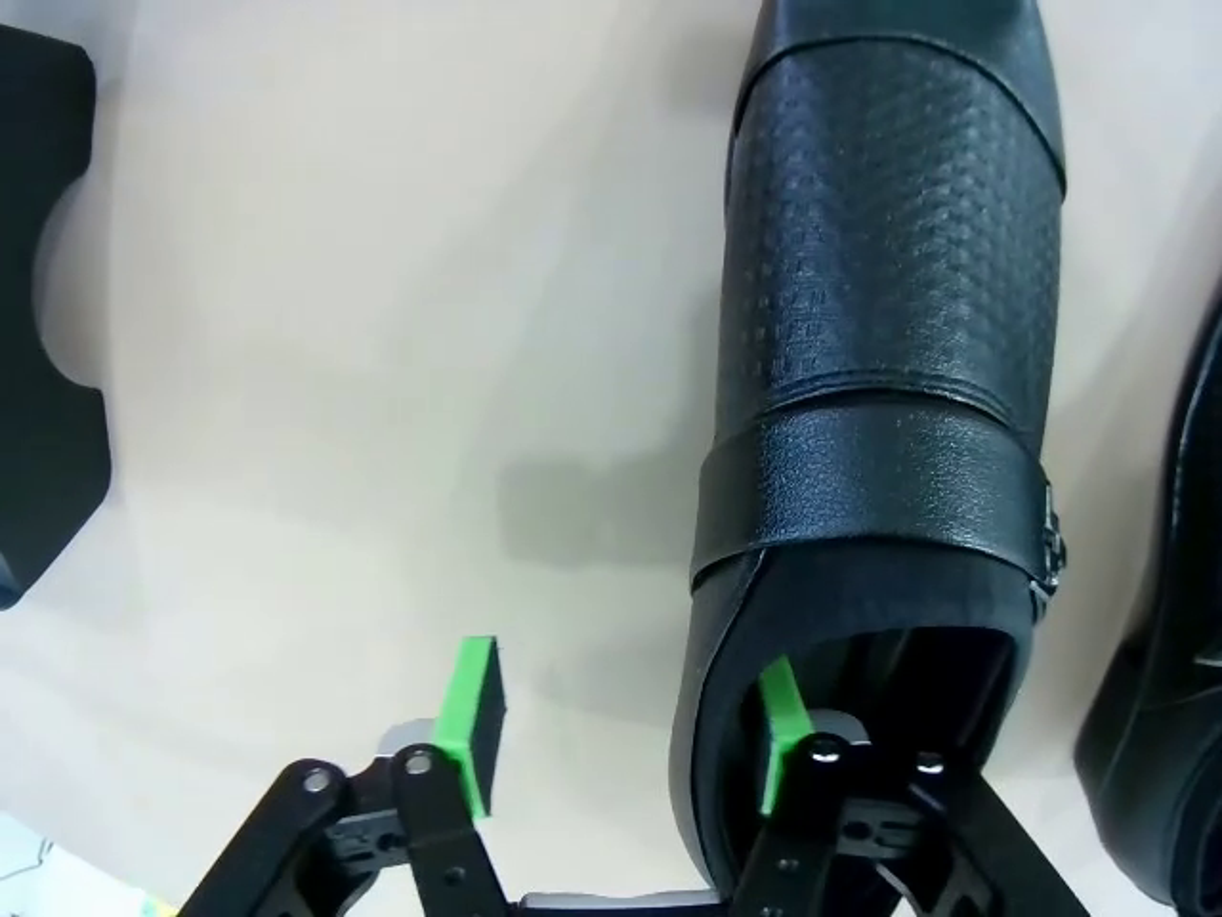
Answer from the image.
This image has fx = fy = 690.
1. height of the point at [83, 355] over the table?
0.0 in.
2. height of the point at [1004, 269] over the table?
2.2 in.
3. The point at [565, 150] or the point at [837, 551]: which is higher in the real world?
The point at [837, 551].
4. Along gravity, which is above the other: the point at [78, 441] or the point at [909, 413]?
The point at [909, 413].
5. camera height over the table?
7.1 in.
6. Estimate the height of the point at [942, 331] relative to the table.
2.7 in.
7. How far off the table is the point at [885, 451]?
3.3 in.
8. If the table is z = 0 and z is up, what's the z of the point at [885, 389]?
2.9 in.
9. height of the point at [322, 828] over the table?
5.0 in.
